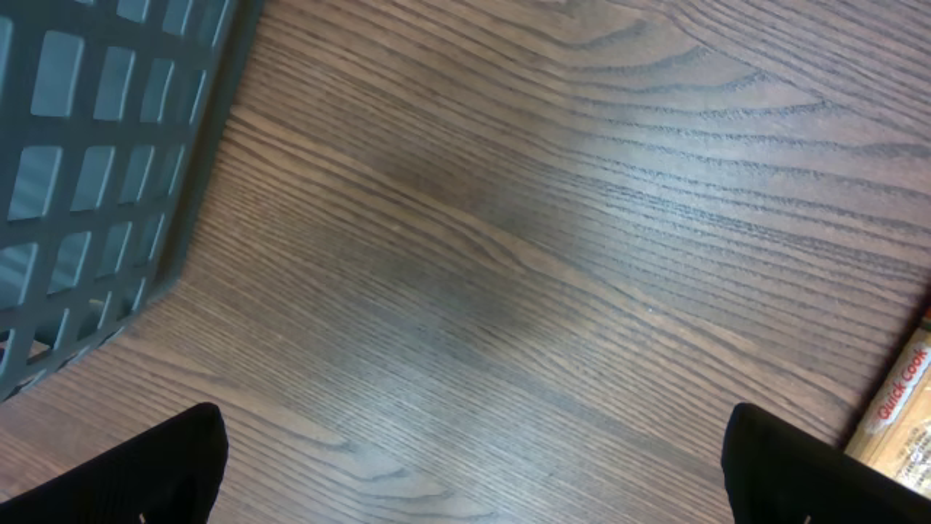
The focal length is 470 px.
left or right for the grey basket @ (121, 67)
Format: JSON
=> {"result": "left"}
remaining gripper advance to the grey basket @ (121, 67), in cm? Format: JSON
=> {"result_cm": 11}
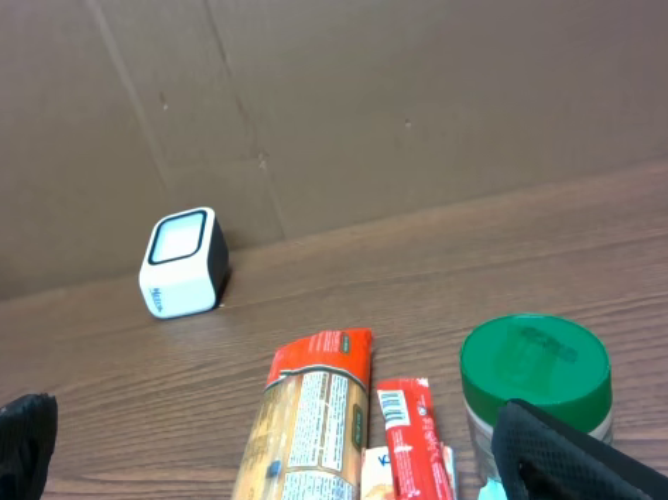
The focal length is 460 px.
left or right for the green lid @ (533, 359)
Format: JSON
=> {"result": "right"}
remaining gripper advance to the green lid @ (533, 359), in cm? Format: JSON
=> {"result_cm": 11}
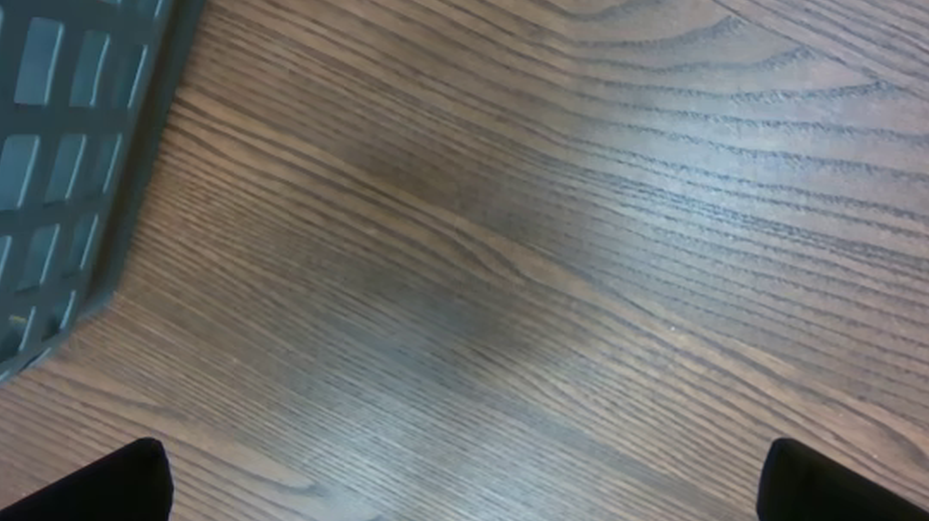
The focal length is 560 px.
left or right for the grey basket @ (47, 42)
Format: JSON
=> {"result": "left"}
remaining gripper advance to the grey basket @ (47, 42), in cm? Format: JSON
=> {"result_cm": 11}
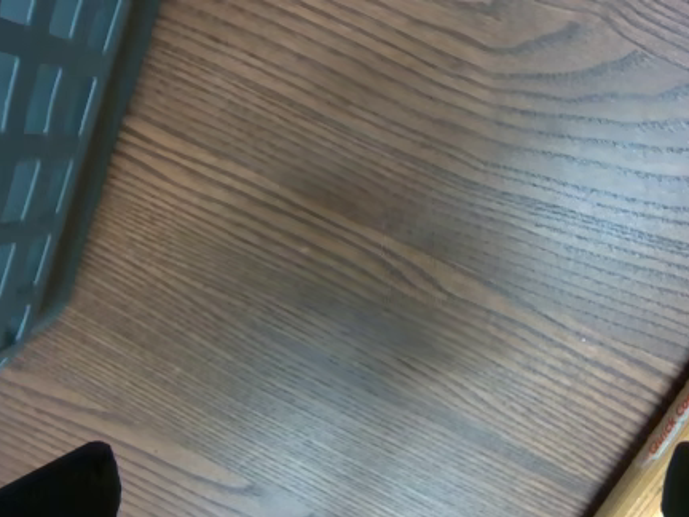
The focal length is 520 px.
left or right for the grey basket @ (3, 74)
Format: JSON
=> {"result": "left"}
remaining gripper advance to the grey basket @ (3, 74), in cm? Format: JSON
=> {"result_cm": 11}
